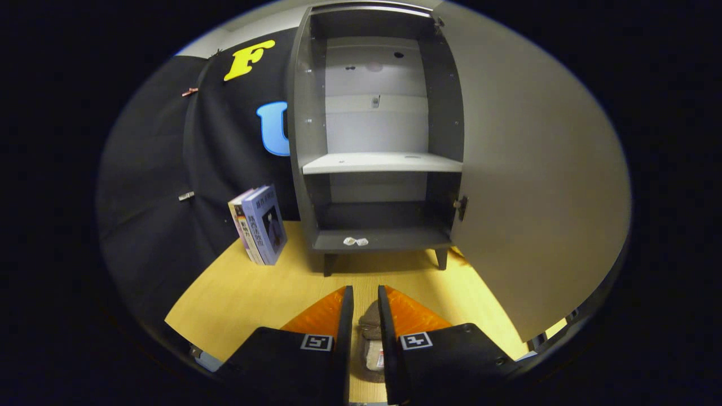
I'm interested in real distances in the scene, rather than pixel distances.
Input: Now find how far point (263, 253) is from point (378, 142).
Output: roughly 534 mm
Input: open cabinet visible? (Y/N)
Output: Y.
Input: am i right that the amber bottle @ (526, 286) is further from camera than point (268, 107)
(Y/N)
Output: I don't see an amber bottle.
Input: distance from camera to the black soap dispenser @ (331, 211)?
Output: I can't see the black soap dispenser here.
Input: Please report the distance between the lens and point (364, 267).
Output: It's about 492 mm away.
